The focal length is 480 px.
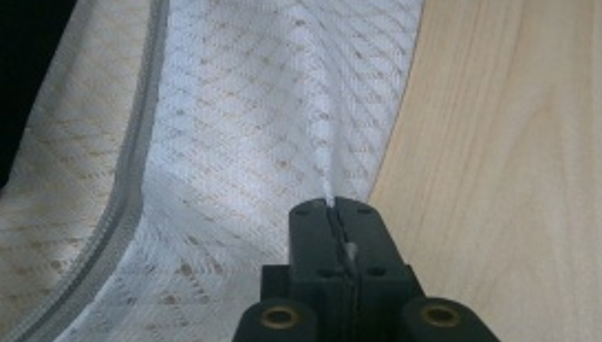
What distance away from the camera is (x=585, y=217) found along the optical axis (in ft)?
0.391

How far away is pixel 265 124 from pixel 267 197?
17mm

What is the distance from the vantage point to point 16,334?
0.267ft

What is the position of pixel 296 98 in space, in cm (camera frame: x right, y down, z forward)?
(-0.1, -1.5, 10.4)

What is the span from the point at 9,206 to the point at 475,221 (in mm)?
112

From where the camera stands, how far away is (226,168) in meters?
0.101

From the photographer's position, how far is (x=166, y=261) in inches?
3.57

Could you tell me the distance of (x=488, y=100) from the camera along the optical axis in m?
0.132

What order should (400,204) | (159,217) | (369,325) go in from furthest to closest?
(400,204) > (159,217) > (369,325)

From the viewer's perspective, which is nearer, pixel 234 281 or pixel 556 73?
pixel 234 281

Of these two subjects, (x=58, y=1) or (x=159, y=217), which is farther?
(x=58, y=1)

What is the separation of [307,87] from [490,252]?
0.192 feet

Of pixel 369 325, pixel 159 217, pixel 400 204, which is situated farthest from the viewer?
pixel 400 204

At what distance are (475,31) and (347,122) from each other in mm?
63

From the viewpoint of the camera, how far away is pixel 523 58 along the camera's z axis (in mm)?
138

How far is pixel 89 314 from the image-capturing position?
0.086 m

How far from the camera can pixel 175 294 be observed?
0.088 m

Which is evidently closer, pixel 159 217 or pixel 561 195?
pixel 159 217

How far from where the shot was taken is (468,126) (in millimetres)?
128

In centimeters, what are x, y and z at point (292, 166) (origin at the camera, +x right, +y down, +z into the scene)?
(-0.2, -0.1, 10.0)

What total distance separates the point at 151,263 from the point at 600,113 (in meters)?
0.122

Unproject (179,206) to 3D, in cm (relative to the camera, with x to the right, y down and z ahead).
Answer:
(-2.5, 0.7, 9.6)

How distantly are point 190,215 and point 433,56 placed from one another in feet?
0.271
